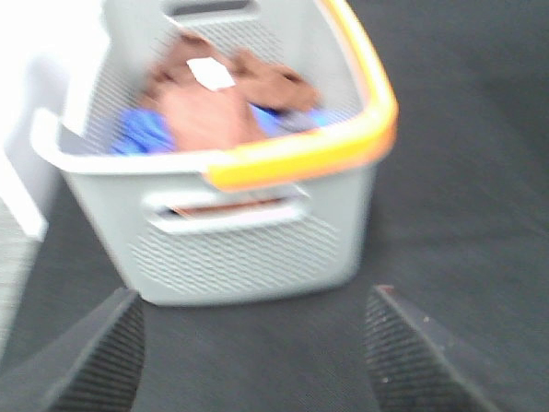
what's the forward distance to the towel at (207, 106) from the fingertips along the tool axis
[A] 85.1 centimetres
[B] 39.1 centimetres
[C] 18.0 centimetres
[D] 8.3 centimetres
-> [B] 39.1 centimetres
Is the separation between the blue cloth at (144, 129) and the tool tip below 60 centimetres?
[A] No
[B] Yes
-> [B] Yes
How far must the jaws travel forward to reach the level of the basket at (237, 250)?
[A] 23.8 centimetres
[B] 7.0 centimetres
[C] 43.7 centimetres
[D] 12.9 centimetres
-> [A] 23.8 centimetres
How should I move, left or right, to get my gripper in line with the towel at (207, 106)?
[A] left
[B] right
-> [A] left
Give the horizontal offset in the image from the fingertips to the basket at (237, 250).
-> 0.9 centimetres to the left
